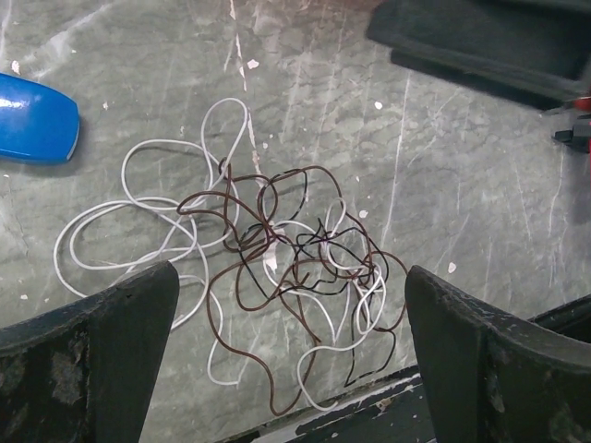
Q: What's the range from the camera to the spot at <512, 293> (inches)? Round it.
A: 15 in
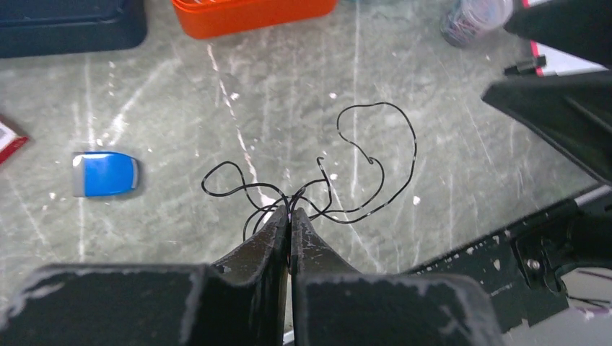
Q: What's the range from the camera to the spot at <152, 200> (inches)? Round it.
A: 13 in
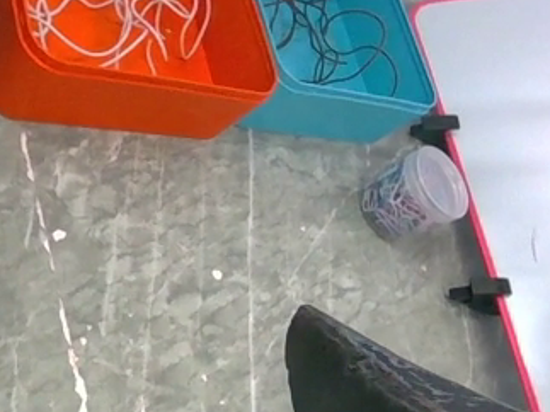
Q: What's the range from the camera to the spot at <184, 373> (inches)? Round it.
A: 16 in
